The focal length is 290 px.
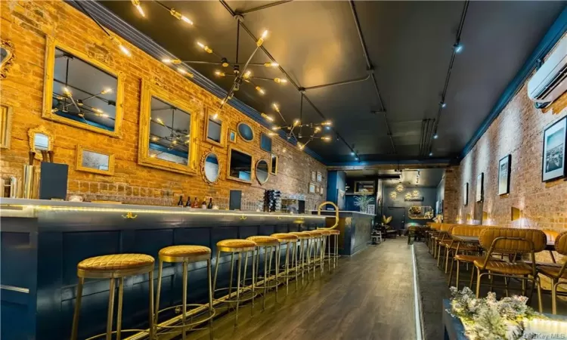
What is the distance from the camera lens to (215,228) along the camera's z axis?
3371mm

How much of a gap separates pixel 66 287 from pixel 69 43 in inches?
105

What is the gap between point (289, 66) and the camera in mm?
4934

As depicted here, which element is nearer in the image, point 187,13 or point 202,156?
point 187,13

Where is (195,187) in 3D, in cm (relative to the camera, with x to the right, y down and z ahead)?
(-154, 30, 508)

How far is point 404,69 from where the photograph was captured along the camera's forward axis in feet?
16.0

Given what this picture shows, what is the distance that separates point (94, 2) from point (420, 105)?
6.05 m

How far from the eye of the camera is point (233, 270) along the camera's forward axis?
3.58m

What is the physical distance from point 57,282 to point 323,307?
2577 millimetres

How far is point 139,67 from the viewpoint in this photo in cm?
405

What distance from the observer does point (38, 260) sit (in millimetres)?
1773

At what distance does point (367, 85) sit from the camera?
554 cm

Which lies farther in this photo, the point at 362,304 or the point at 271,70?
the point at 271,70

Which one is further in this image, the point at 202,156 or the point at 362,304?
the point at 202,156

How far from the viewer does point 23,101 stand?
2.79 meters

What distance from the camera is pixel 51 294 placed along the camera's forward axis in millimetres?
1821

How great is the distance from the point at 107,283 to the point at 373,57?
14.5 ft

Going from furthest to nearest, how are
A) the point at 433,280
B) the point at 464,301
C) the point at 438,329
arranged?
the point at 433,280
the point at 438,329
the point at 464,301

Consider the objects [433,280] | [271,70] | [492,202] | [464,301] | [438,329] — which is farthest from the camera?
[492,202]

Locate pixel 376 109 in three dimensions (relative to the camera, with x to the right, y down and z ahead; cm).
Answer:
(217, -141, 682)

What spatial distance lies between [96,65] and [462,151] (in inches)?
457

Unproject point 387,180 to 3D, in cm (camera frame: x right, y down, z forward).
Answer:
(677, 71, 1891)

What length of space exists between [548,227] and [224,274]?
4.31 m
